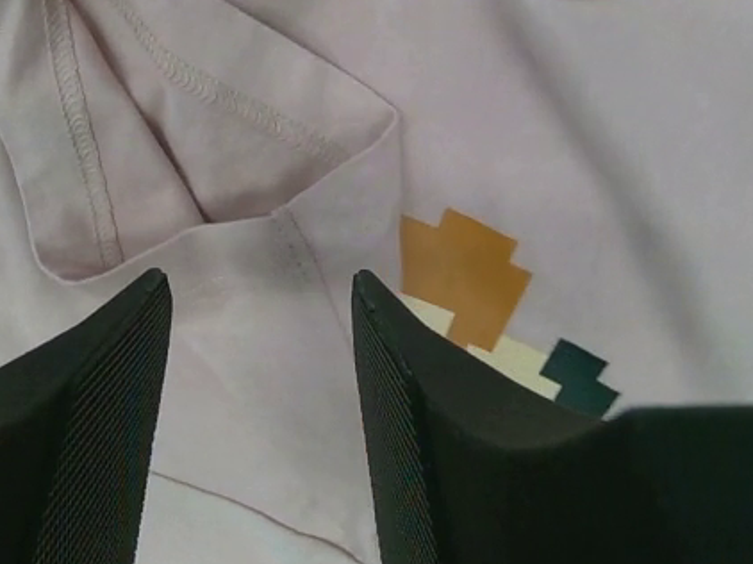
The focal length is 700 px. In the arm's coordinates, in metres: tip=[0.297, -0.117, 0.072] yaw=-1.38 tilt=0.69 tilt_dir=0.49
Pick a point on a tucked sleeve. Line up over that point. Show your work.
Tucked sleeve: at (157, 118)
Going straight down, the gripper lands at: (308, 226)
Offset right in the picture ≈ -0.043 m
Offset up in the picture ≈ 0.030 m
Picture right, in the arm's axes = (cos(yaw), sin(yaw)) = (cos(-1.38), sin(-1.38)) = (0.190, -0.982)
Picture up, in the arm's axes = (-sin(yaw), cos(yaw)) = (0.982, 0.190)
Move = offset right × picture right + offset up × picture up = -0.043 × (0.190, -0.982) + 0.030 × (0.982, 0.190) = (0.021, 0.048) m
Goal = tip + move = (0.297, -0.117) + (0.021, 0.048) = (0.318, -0.069) m
Distance to move = √(0.021² + 0.048²) = 0.052 m
Lined up before moving (within 0.02 m)? 0.052 ≥ 0.02, so no
